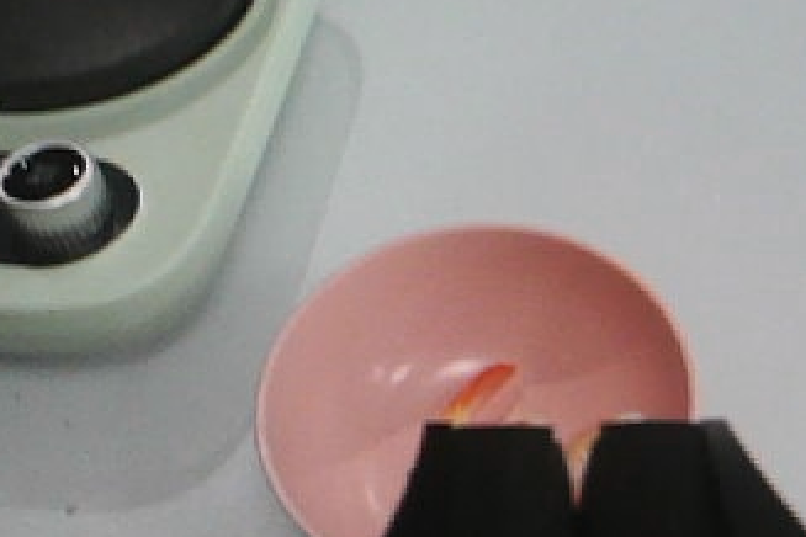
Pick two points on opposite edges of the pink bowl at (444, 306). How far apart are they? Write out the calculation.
Physical size ~ 13.2 cm
Edges: (262, 456), (641, 284)
Size in the image = sqrt((641 - 262)**2 + (456 - 284)**2) = 416 px
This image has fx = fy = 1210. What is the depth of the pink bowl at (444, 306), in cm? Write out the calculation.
Depth = focal length * physical size / size in the image = 1210 * 13.2 / 416 = 38.4 cm
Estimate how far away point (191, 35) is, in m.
0.468
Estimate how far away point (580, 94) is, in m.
0.556
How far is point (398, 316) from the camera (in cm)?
41.9
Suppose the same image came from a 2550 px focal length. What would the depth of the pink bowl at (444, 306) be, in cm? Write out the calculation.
Depth = focal length * physical size / size in the image = 2550 * 13.2 / 416 = 80.9 cm
